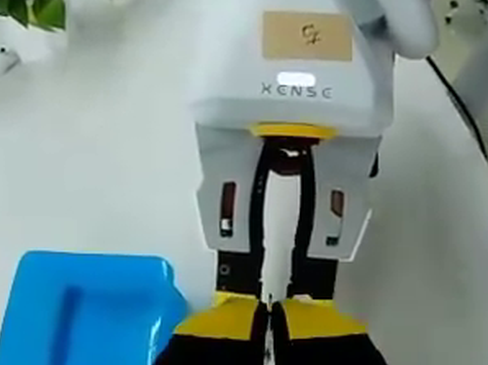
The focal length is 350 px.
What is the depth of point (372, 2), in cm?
9.7
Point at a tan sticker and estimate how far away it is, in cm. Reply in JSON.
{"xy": [295, 35], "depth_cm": 9.3}
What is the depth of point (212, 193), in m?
0.163
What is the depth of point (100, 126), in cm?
37.2
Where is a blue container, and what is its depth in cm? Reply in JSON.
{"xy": [90, 318], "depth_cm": 20.9}
